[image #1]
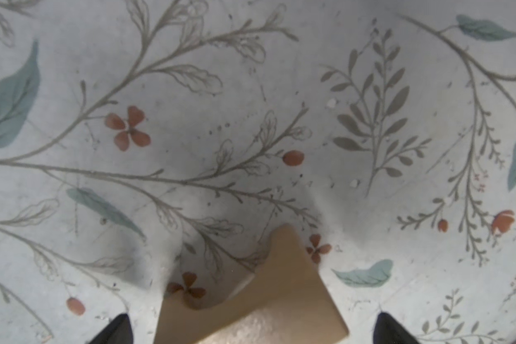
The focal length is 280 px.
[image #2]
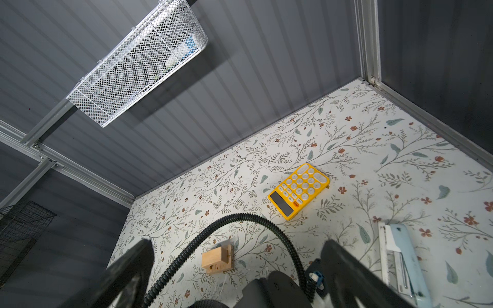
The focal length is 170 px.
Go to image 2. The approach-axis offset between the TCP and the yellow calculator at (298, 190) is 27.8 cm.
